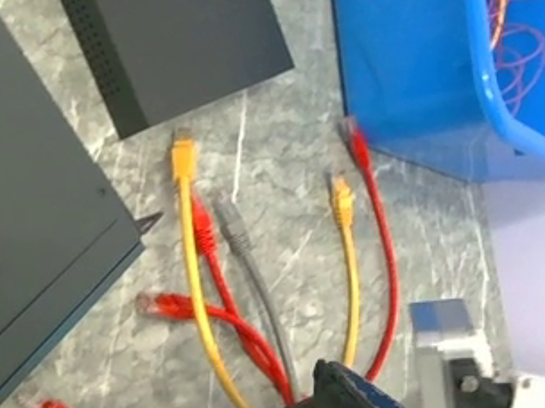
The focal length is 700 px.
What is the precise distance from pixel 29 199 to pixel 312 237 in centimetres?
27.1

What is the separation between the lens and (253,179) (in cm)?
47.8

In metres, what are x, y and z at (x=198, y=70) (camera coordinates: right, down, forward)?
(-0.044, -0.076, 0.415)

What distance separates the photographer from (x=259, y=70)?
0.464 m

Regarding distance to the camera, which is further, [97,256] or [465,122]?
[465,122]

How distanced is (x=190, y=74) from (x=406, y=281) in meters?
0.299

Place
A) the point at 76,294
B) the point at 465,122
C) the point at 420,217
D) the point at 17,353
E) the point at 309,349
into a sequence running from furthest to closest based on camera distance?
the point at 420,217 → the point at 465,122 → the point at 309,349 → the point at 76,294 → the point at 17,353

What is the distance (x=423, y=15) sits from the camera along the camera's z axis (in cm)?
54.0

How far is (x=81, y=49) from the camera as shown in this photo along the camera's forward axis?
14.95 inches

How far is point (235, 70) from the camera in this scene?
44.4 centimetres

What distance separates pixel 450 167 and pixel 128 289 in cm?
40.6

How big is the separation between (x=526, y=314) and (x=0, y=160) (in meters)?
0.660

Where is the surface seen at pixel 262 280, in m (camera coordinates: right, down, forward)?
(-0.007, 0.050, 0.457)

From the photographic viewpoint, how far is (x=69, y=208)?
0.971ft

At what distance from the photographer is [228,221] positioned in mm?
442

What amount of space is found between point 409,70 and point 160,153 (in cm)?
22.3

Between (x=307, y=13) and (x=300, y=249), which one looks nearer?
(x=300, y=249)

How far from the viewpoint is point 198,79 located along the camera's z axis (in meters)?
0.414

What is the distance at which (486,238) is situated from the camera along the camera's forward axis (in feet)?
2.555

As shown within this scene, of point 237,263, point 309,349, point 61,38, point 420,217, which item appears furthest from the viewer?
point 420,217

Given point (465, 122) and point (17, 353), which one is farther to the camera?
point (465, 122)

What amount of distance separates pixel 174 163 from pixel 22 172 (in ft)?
0.438

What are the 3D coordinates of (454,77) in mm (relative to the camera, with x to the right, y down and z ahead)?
(123, -85, 516)
